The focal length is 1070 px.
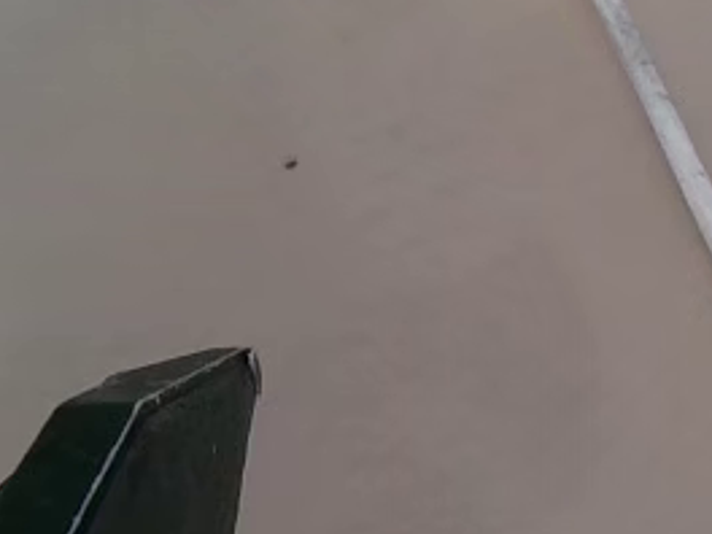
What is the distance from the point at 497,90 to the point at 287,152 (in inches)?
2.18

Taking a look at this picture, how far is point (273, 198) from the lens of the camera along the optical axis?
0.234 metres

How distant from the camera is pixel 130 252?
0.222 metres

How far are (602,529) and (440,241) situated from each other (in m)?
0.071

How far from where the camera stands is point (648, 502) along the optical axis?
20.0 centimetres

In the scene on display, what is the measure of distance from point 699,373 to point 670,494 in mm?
30

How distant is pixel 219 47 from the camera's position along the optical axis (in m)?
0.258

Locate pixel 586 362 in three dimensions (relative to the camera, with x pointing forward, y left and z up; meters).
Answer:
(0.217, -0.048, -0.020)

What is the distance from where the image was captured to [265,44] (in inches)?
10.24

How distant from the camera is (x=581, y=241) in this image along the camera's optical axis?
23.5 cm

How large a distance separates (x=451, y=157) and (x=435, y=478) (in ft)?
0.263

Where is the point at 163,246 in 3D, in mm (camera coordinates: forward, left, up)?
(224, 38, 4)

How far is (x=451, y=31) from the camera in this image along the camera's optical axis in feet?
0.884

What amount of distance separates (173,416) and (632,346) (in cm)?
15.5

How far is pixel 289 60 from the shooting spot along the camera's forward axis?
0.258 meters

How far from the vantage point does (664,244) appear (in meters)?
0.237

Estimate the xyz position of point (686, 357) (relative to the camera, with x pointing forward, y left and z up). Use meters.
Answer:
(0.220, -0.070, -0.019)
